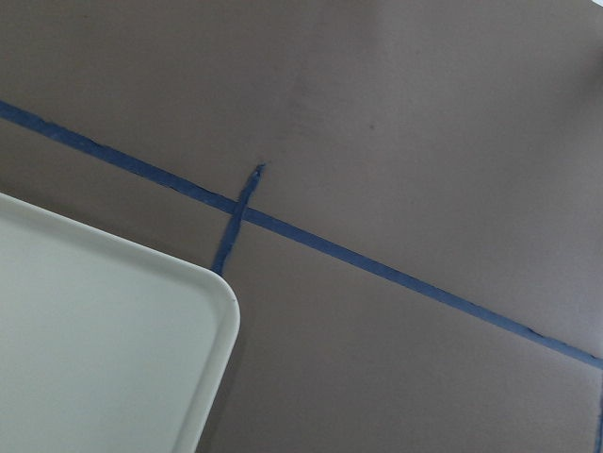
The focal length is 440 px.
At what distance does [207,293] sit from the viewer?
0.29 m

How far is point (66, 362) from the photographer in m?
0.25

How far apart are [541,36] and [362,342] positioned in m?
0.38

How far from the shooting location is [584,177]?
459 mm

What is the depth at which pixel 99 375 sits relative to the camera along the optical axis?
0.851ft

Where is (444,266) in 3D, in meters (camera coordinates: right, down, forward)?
(0.121, 0.032, 0.372)

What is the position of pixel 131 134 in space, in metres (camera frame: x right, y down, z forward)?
(-0.112, -0.062, 0.289)

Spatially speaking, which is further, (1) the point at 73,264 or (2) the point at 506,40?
(2) the point at 506,40

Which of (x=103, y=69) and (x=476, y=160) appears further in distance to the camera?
(x=476, y=160)

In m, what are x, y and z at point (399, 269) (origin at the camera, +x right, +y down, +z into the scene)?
(0.079, 0.033, 0.355)

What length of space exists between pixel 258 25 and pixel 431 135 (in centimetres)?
17.3

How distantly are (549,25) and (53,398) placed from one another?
56.5 centimetres

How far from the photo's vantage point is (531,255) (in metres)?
0.41

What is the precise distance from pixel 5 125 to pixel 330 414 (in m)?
0.28

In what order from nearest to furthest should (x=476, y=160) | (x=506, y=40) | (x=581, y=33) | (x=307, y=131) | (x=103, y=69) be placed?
(x=103, y=69)
(x=307, y=131)
(x=476, y=160)
(x=506, y=40)
(x=581, y=33)

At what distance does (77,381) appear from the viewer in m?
0.26

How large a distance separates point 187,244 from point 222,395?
10.2cm

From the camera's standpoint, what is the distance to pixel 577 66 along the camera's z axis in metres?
0.48

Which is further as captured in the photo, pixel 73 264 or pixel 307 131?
pixel 307 131

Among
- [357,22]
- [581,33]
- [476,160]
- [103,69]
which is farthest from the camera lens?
[581,33]

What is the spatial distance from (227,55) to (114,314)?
19.8cm

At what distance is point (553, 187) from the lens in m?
0.44

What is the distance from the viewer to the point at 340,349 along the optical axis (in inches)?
12.78
